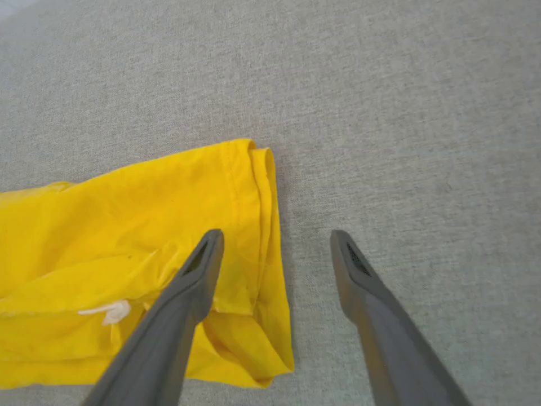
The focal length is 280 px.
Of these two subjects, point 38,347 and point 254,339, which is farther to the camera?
point 38,347

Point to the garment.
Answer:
[88, 254]

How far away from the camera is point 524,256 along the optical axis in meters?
0.114

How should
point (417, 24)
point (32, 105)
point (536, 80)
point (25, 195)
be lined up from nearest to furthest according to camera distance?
point (536, 80) < point (417, 24) < point (25, 195) < point (32, 105)

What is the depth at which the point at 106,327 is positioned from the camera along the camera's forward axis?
0.483ft

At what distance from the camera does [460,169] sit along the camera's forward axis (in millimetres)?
130

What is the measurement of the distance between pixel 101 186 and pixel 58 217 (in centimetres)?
3.8

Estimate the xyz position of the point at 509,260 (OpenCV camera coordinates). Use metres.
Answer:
(0.106, 0.025, 0.115)

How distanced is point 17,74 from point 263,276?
0.997 feet

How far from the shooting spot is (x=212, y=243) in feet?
0.329

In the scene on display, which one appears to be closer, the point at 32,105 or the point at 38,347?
the point at 38,347

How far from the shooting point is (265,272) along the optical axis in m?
0.141

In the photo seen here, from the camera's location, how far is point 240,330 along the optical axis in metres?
0.135

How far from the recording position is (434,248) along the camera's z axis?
0.124 metres

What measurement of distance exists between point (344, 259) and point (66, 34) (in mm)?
319

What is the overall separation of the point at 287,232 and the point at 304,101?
0.247 feet

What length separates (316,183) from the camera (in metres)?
0.145

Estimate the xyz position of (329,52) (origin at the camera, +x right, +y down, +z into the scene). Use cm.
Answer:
(3.5, -8.8, 16.6)
